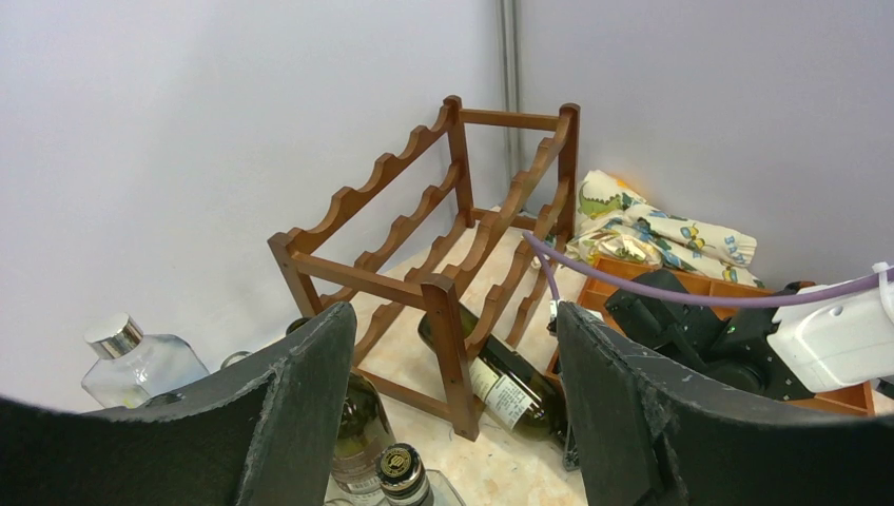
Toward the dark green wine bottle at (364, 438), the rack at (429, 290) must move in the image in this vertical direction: down.
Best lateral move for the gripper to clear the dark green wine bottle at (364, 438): right.
